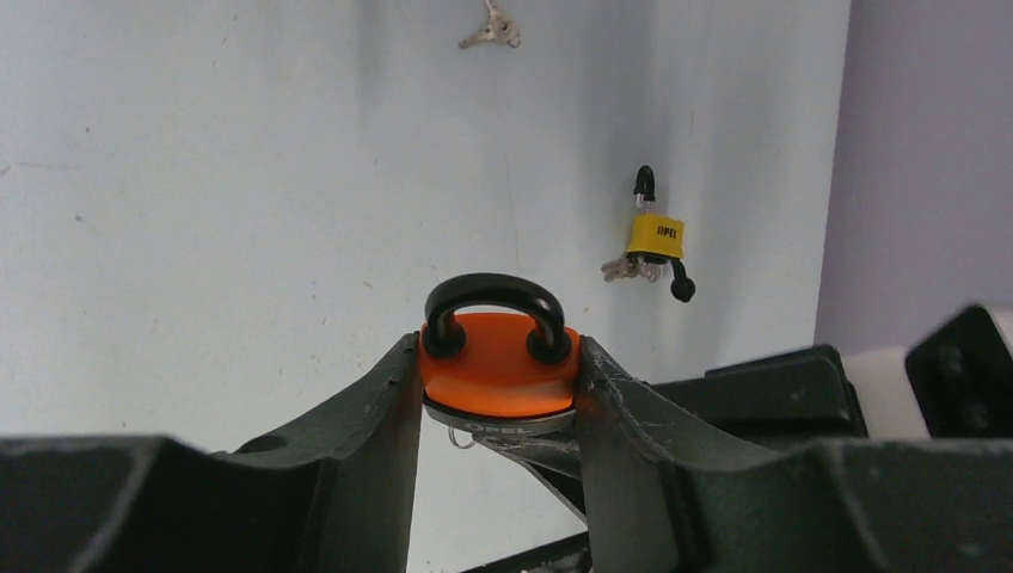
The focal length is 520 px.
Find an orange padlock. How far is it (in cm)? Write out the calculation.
Position in the image: (497, 357)
Endpoints: (418, 352), (577, 356)
Apparent span = √((577 - 418)² + (356 - 352)²) = 159 px
True span ≈ 4.1 cm
Distance = focal length · true span / apparent span = 520 · 4.1 / 159 = 13.4 cm
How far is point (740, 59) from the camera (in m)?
0.51
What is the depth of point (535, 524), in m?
0.46
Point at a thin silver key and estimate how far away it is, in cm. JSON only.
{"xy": [501, 32], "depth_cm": 37.6}
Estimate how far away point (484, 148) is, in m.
0.38
